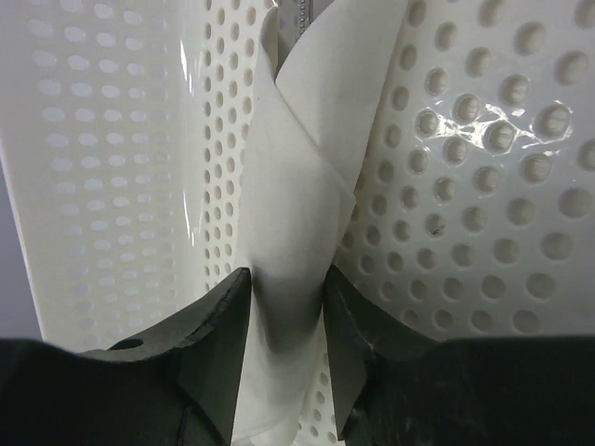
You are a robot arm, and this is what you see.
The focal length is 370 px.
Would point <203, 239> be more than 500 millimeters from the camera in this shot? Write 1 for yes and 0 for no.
0
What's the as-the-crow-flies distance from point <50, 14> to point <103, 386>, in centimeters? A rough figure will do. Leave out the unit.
17
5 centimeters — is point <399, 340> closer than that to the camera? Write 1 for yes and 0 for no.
0
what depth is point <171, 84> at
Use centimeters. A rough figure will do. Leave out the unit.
18
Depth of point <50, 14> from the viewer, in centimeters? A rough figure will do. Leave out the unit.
15
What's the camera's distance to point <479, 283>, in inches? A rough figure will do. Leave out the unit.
4
